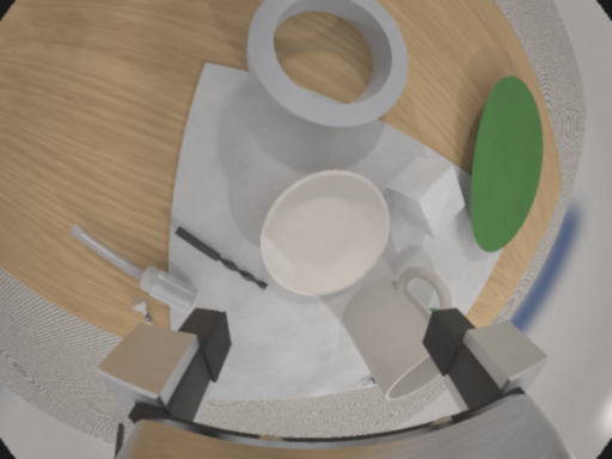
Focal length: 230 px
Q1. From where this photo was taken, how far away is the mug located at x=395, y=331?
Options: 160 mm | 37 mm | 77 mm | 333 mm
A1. 160 mm

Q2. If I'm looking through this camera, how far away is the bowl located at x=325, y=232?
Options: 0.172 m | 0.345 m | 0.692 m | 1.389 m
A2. 0.172 m

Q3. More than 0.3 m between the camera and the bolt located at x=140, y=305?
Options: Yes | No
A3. No

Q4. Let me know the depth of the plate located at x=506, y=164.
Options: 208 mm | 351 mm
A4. 208 mm

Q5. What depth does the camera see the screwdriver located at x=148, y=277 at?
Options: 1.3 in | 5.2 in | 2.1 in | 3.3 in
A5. 5.2 in

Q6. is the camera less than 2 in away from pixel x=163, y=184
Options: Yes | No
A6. No

